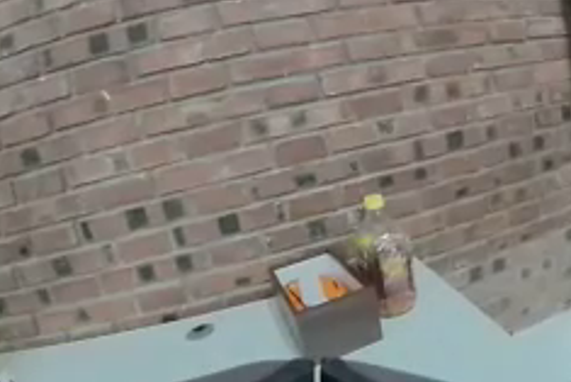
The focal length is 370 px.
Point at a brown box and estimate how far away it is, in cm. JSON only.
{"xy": [341, 327], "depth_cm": 51.0}
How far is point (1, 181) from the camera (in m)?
0.602
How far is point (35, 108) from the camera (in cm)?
60.3
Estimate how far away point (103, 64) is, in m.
0.626
